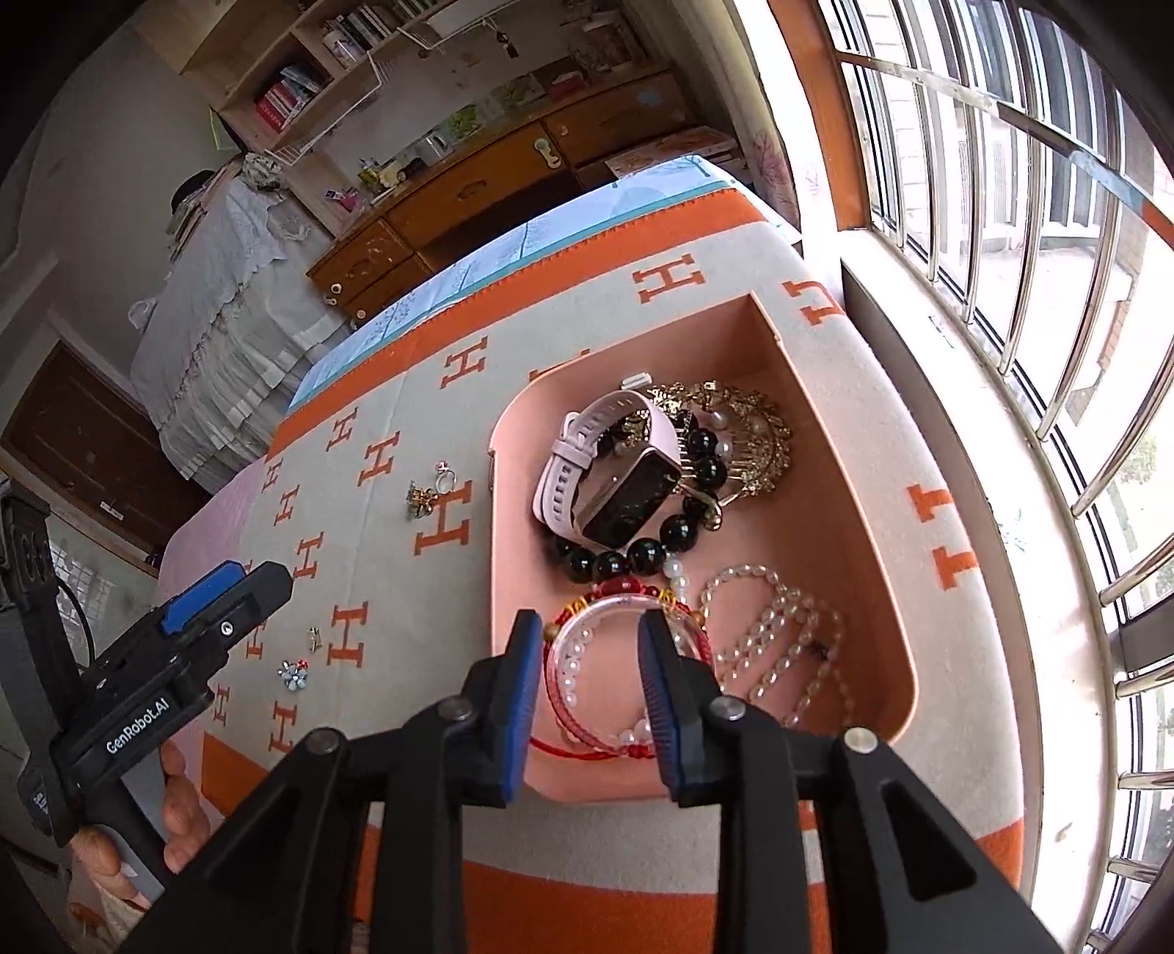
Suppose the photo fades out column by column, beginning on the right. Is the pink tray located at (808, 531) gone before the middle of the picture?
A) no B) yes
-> B
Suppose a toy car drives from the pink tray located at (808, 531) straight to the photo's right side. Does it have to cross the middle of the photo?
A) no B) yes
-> A
